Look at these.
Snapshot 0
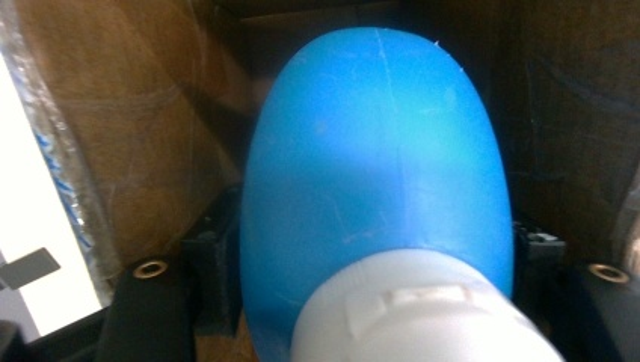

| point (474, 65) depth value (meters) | 0.113 |
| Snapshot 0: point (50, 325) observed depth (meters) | 0.274 |
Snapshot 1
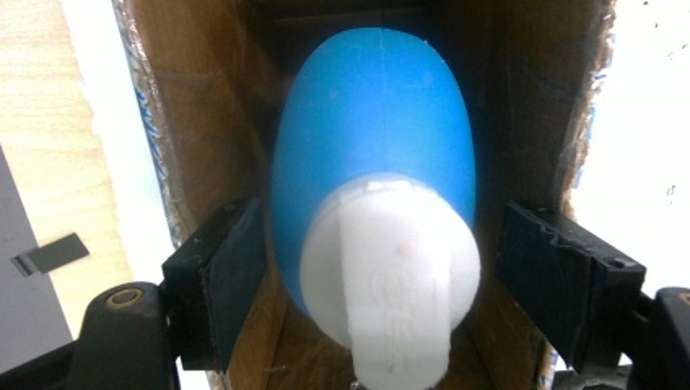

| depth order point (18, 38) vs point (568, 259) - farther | point (18, 38) |
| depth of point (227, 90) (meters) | 0.123 |
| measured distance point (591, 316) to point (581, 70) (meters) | 0.053 |
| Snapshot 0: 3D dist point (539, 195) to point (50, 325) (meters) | 0.362 |
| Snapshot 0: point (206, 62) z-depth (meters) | 0.116 |
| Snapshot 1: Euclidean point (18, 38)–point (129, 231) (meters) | 0.148 |
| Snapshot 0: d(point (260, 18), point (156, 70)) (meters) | 0.128 |
